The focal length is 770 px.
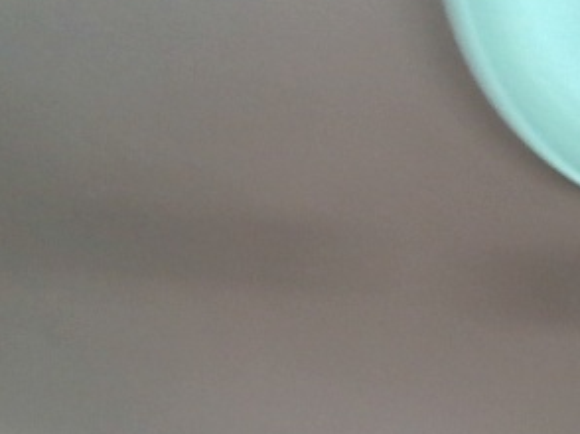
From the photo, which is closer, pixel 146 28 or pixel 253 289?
pixel 146 28

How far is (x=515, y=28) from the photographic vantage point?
28.1cm

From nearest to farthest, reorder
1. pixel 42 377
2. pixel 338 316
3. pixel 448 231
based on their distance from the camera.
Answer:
pixel 448 231 < pixel 338 316 < pixel 42 377

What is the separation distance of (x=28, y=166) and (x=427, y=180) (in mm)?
197

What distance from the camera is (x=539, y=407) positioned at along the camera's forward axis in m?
0.331

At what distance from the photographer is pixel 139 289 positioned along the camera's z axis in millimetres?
393

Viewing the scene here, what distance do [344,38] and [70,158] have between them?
5.86 inches

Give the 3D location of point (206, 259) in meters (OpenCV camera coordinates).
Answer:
(-0.040, 0.021, 0.372)

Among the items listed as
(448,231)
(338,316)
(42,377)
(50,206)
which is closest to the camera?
(448,231)

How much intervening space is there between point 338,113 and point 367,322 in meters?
0.097

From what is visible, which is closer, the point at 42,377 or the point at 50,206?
the point at 50,206

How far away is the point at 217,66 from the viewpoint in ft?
1.098

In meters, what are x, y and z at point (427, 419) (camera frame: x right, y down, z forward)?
(0.066, 0.097, 0.356)

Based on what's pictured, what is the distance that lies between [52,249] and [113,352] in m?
0.063

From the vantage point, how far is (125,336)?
40.8 centimetres

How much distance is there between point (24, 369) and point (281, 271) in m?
0.181

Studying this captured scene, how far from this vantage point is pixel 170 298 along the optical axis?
1.275 ft

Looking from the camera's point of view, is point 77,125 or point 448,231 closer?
point 448,231

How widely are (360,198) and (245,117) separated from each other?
6.1 cm

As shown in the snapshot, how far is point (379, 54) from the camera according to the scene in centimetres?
30.9

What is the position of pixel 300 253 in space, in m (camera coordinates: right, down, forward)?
(0.005, 0.017, 0.352)

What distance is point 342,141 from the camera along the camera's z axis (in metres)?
0.327

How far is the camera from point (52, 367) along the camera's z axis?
1.430 ft
